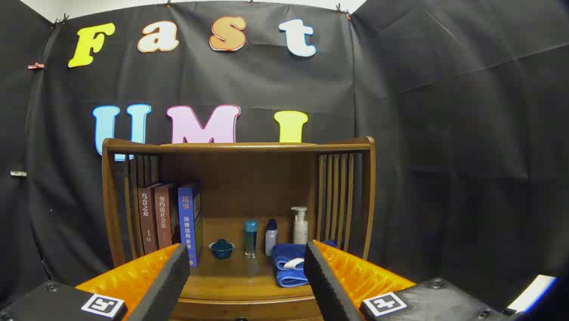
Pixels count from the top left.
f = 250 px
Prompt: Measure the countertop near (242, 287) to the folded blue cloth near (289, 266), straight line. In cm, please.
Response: around 12.8 cm

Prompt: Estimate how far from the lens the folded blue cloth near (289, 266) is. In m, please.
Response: around 0.538 m

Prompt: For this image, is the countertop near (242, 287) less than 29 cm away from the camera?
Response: no

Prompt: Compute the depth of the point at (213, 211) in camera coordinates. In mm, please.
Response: around 782 mm

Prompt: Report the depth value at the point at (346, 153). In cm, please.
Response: around 60.9 cm

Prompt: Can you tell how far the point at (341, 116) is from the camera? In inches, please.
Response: around 49.7 in

